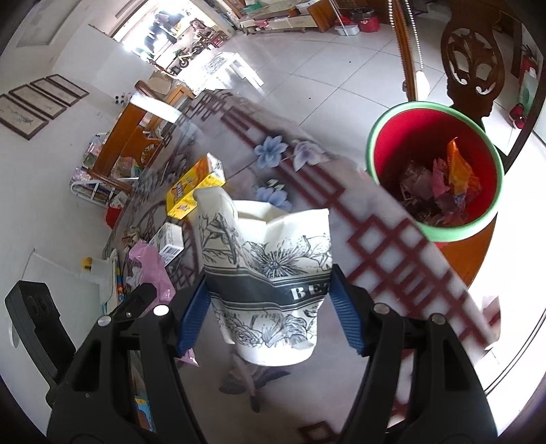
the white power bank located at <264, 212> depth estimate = not found
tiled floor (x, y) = <324, 58>
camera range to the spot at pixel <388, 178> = 38.7 cm
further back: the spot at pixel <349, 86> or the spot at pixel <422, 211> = the spot at pixel <349, 86>
